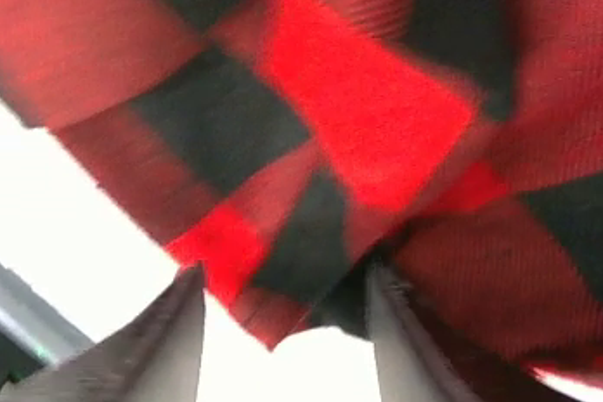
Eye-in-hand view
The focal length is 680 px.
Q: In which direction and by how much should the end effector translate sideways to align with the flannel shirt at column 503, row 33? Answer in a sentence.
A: The left/right gap between the gripper fingers and the flannel shirt at column 503, row 33 measures 3.2 centimeters to the right.
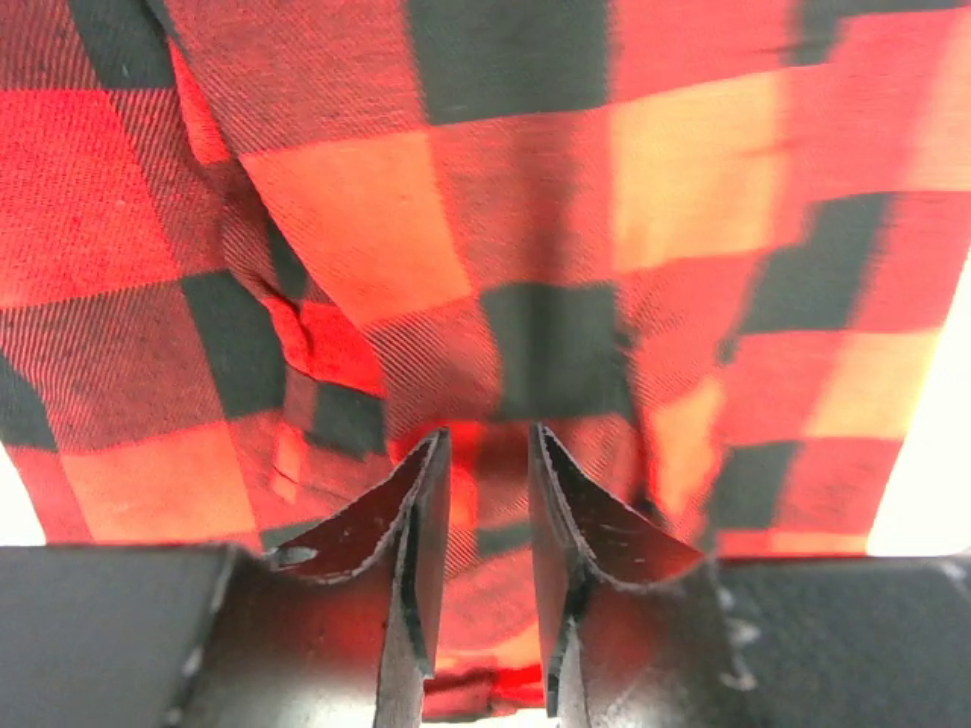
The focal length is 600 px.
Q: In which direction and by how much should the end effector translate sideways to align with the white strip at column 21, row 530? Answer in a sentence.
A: The left/right gap between the gripper fingers and the white strip at column 21, row 530 measures 12.2 centimeters to the left.
